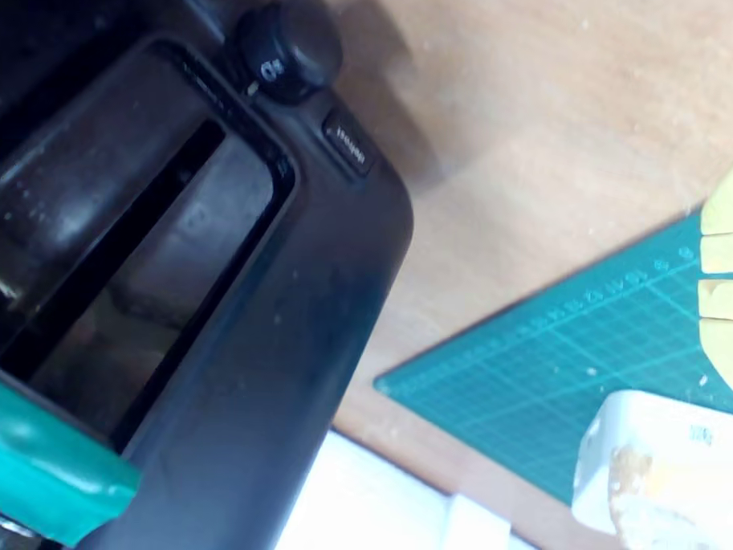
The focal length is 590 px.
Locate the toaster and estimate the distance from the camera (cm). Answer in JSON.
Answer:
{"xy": [259, 306], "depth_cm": 21.6}

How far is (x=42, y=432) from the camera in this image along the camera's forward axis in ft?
0.419

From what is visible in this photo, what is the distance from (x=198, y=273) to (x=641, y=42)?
0.193m

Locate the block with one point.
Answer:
(709, 458)

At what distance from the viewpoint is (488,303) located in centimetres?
39.3

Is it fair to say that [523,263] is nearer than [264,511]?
No

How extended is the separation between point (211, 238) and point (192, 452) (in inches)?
2.81

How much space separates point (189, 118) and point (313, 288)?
0.078m

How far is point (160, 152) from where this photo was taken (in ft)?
0.649

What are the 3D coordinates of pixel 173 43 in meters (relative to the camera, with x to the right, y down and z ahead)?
(-0.066, -0.079, 0.206)

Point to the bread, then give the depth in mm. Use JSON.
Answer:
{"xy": [669, 518], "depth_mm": 340}

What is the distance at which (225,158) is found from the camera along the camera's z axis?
0.711 ft

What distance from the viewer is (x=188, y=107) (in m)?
0.208

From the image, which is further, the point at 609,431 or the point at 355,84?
the point at 609,431

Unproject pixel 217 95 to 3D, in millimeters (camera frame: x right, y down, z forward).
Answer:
(-54, -65, 217)

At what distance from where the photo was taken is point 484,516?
0.664 metres

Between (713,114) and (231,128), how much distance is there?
0.196 meters

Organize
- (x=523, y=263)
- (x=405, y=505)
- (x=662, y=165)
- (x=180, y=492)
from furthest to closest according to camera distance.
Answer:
(x=405, y=505) → (x=523, y=263) → (x=662, y=165) → (x=180, y=492)

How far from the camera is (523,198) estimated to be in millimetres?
317

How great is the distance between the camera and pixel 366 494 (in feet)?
2.044
